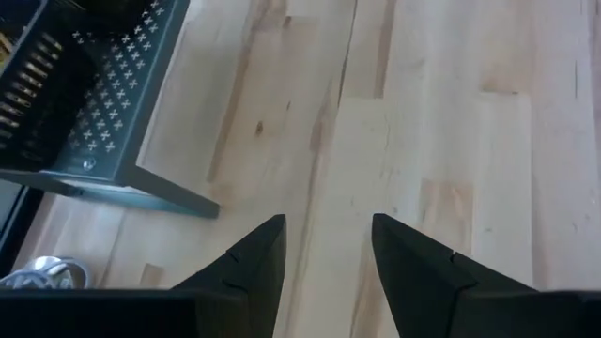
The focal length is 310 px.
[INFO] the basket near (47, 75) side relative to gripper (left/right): left
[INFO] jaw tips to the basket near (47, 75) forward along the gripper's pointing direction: 10.1 cm
